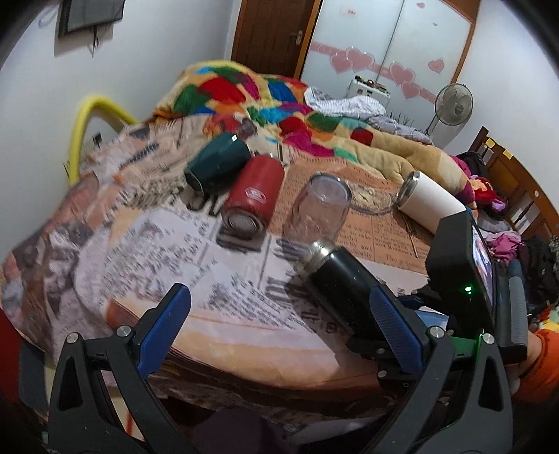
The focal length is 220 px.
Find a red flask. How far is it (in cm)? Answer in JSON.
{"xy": [247, 212], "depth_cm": 23.1}
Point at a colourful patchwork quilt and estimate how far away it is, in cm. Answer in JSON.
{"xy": [220, 89], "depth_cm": 60.4}
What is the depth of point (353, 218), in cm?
32.4
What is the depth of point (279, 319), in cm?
21.1
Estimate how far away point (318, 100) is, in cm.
89.5
